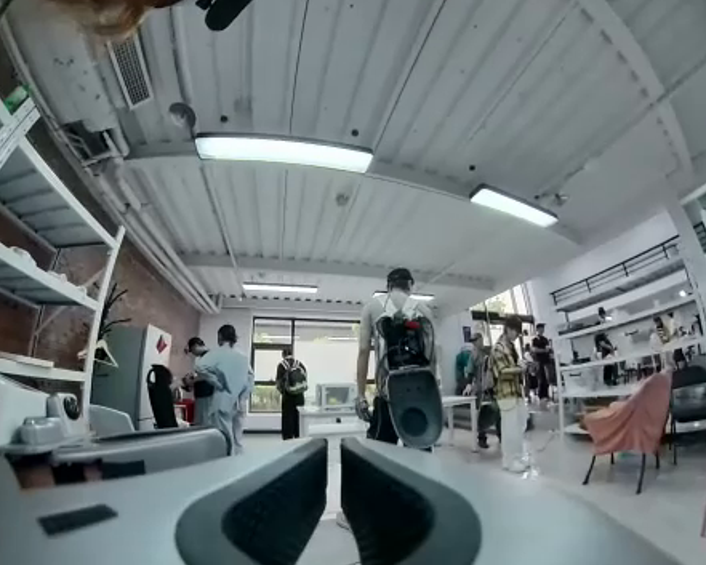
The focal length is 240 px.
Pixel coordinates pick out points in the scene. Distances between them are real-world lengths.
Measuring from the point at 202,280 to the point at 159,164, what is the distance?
9.563 feet

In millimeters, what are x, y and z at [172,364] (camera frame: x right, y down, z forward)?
(-2897, 1238, 3094)

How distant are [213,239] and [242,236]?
467 mm

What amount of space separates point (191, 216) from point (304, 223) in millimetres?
1418

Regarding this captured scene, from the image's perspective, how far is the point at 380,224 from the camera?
9.970 feet

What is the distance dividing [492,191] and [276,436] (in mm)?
5025

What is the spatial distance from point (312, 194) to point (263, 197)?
1.752 feet

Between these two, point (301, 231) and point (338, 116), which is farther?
point (301, 231)

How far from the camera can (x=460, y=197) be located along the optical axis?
2259 millimetres

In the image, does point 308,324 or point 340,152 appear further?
point 308,324

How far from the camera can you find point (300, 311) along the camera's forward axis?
16.358 feet

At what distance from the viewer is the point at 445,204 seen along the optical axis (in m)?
2.705

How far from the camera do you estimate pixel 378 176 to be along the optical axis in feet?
6.646

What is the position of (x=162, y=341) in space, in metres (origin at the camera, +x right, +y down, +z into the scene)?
(-1.898, 0.541, 1.932)

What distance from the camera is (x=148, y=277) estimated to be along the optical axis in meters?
2.653

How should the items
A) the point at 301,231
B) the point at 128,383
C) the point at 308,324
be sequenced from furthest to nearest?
1. the point at 308,324
2. the point at 301,231
3. the point at 128,383

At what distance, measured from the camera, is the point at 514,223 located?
116.16 inches

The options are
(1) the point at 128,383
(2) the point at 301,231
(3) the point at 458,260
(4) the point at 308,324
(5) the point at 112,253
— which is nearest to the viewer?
(5) the point at 112,253

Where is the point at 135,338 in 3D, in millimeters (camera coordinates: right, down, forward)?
(-1964, 446, 1645)

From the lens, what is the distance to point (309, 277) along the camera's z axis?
14.045 ft

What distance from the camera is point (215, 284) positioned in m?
4.211

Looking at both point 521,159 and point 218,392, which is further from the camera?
point 521,159

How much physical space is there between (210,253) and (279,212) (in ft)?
5.016
